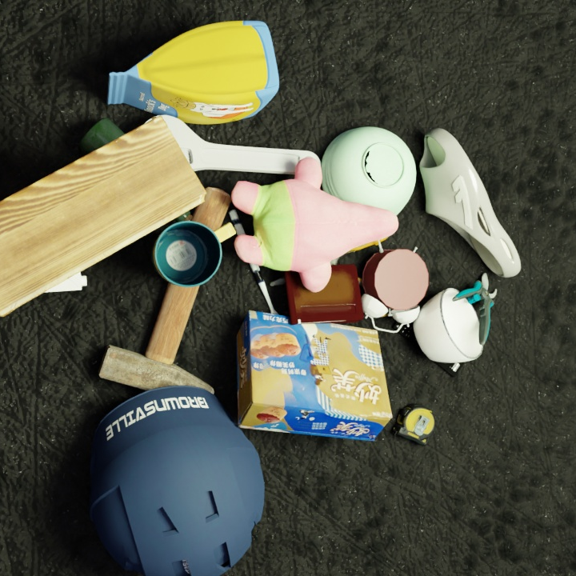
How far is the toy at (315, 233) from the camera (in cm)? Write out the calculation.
Edge pixels: (231, 192), (397, 228)
Physical span ≈ 23.8 cm
Span in pixels = √((397 − 231)² + (228 − 192)²) = 170 px
Focal length ≈ 730 px
Distance from the camera = focal length × physical span ÷ span in pixels = 730 × 23.8 ÷ 170 = 102.2 cm
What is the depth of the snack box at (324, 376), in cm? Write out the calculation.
Edge pixels: (237, 376), (385, 376)
Physical span ≈ 21.1 cm
Span in pixels = 385 − 237 = 148 px
Distance from the camera = focal length × physical span ÷ span in pixels = 730 × 21.1 ÷ 148 = 104.1 cm
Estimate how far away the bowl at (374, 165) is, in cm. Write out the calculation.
Edge pixels: (322, 170), (416, 170)
Physical span ≈ 14.1 cm
Span in pixels = 416 − 322 = 94 px
Distance from the camera = focal length × physical span ÷ span in pixels = 730 × 14.1 ÷ 94 = 109.5 cm
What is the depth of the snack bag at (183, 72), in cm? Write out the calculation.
Edge pixels: (107, 96), (277, 64)
Physical span ≈ 22.6 cm
Span in pixels = √((277 − 107)² + (96 − 64)²) = 173 px
Distance from the camera = focal length × physical span ÷ span in pixels = 730 × 22.6 ÷ 173 = 95.4 cm
